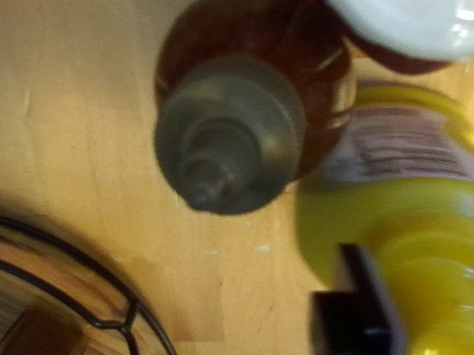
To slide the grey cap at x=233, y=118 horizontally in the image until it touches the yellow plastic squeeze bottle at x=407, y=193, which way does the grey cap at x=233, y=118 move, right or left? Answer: Right.
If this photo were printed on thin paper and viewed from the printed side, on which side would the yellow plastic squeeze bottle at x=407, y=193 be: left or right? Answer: Right.
